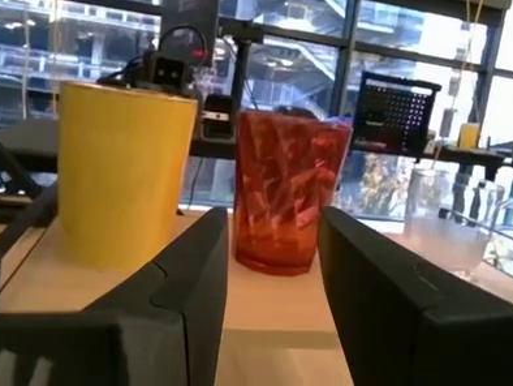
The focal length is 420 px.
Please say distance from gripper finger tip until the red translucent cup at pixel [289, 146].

The Euclidean distance from the gripper fingertips to the red translucent cup is 19.6 centimetres.

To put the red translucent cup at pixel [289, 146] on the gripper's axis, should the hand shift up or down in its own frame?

To aim directly at the red translucent cup at pixel [289, 146], the end effector must shift, in its own frame, down.

